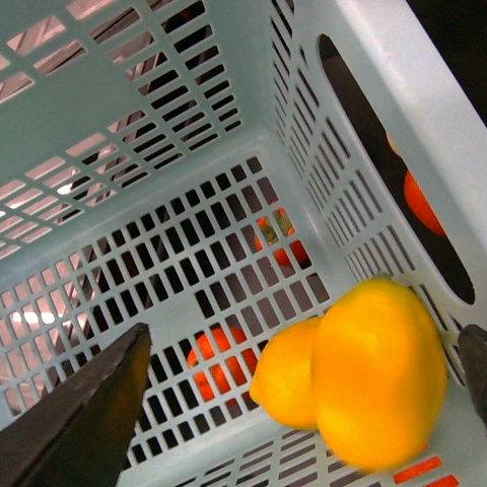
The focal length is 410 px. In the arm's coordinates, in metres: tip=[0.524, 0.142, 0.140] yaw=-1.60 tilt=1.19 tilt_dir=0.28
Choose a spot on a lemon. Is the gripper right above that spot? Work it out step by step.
Lemon: pixel (378, 369)
Going straight down, the gripper lands at: (424, 404)
Offset right in the image ≈ -0.013 m
Offset up in the image ≈ 0.013 m
Image right, in the arm's axes = (cos(yaw), sin(yaw)) = (cos(-1.60), sin(-1.60)) = (-0.029, -1.000)
Image up, in the arm's axes = (-sin(yaw), cos(yaw)) = (1.000, -0.029)
Move = offset right · image right + offset up · image up = -0.013 · (-0.029, -1.000) + 0.013 · (1.000, -0.029) = (0.013, 0.013) m
Goal = tip + move = (0.524, 0.142) + (0.013, 0.013) = (0.537, 0.155) m
Distance to move = √(0.013² + 0.013²) = 0.018 m
Lined up (within 0.02 m)? 0.018 < 0.02, so yes
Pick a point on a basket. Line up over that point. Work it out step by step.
Basket: pixel (431, 162)
Going straight down, the gripper lands at: (424, 404)
Offset right in the image ≈ 0.038 m
Offset up in the image ≈ 0.046 m
Image right, in the arm's axes = (cos(yaw), sin(yaw)) = (cos(-1.60), sin(-1.60)) = (-0.029, -1.000)
Image up, in the arm's axes = (-sin(yaw), cos(yaw)) = (1.000, -0.029)
Move = offset right · image right + offset up · image up = 0.038 · (-0.029, -1.000) + 0.046 · (1.000, -0.029) = (0.045, -0.039) m
Goal = tip + move = (0.524, 0.142) + (0.045, -0.039) = (0.569, 0.103) m
Distance to move = √(0.045² + (-0.039)²) = 0.060 m
Lined up before moving (within 0.02 m)? 0.060 ≥ 0.02, so no
